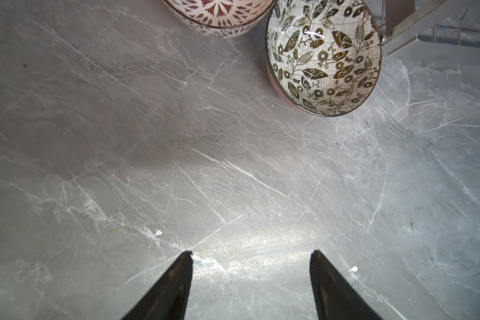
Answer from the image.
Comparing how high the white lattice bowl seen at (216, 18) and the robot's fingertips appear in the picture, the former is higher.
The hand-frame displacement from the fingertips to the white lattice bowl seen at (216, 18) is 1.5 inches to the left, 4.9 inches up and 6.5 inches forward.
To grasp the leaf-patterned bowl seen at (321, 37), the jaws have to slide right.
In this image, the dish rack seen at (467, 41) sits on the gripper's right.
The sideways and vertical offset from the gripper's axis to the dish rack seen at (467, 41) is 8.6 inches to the right and 4.1 inches up.
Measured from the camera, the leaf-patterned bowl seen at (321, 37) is 8.1 inches away.
